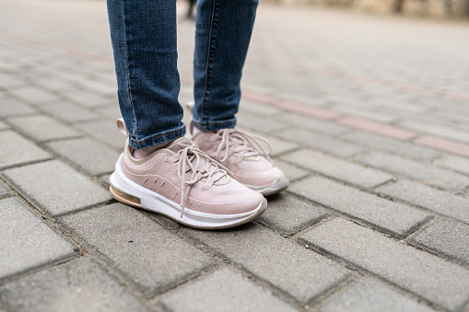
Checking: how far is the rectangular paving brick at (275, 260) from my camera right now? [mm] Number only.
898
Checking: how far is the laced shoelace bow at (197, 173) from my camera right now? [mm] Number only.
991
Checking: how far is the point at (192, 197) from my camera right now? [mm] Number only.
977
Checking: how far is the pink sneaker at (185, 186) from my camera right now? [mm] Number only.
979
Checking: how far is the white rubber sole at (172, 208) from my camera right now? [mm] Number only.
988
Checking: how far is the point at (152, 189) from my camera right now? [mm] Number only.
1003
